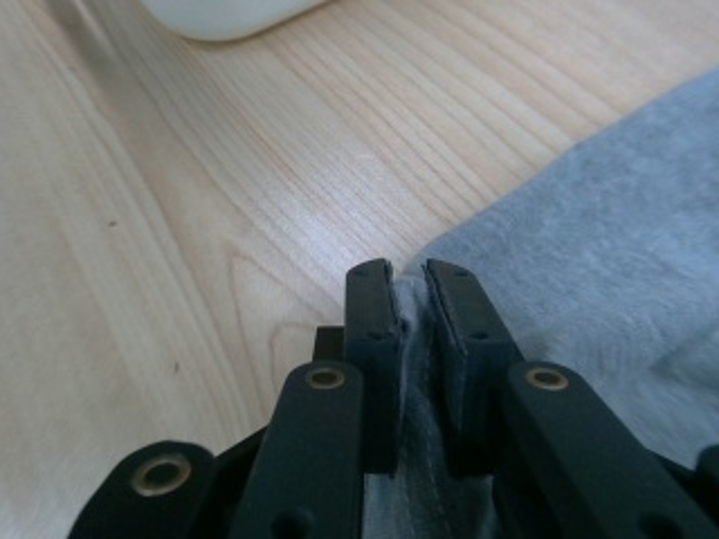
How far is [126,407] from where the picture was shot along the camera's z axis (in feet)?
0.407

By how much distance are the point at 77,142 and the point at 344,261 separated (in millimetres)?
110

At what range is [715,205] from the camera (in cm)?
12.3

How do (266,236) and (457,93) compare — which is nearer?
(266,236)

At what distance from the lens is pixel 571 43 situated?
7.13 inches

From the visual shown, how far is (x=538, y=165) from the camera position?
0.153 m

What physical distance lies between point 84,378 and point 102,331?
0.044 ft

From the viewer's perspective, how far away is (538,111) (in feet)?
0.542

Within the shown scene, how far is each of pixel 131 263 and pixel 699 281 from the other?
0.147 meters

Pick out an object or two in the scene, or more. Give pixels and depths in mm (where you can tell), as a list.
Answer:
- bin (225, 12)
- fabric (663, 270): 108 mm

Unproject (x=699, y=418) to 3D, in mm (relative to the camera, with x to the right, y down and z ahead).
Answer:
(62, 27, 88)

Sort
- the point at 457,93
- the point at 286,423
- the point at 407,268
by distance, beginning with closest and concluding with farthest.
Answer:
1. the point at 286,423
2. the point at 407,268
3. the point at 457,93

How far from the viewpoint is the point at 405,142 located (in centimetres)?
16.2

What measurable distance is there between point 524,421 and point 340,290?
0.079 m

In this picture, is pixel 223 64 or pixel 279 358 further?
pixel 223 64

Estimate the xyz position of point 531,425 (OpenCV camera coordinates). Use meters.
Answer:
(0.022, 0.020, 0.061)

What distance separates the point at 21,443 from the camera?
121 mm

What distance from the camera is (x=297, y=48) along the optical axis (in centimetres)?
19.1
